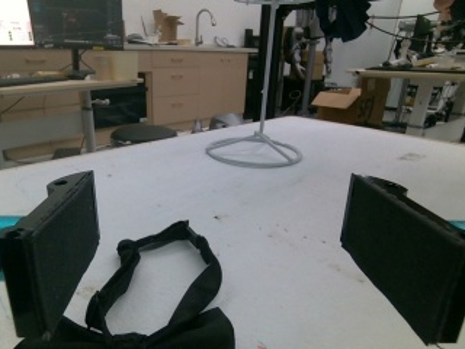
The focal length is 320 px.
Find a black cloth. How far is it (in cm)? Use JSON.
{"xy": [348, 26], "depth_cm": 43.1}
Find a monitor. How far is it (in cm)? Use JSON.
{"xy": [74, 23], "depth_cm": 176.0}
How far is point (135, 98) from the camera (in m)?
2.900
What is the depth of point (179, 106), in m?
3.146
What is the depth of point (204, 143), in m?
0.517
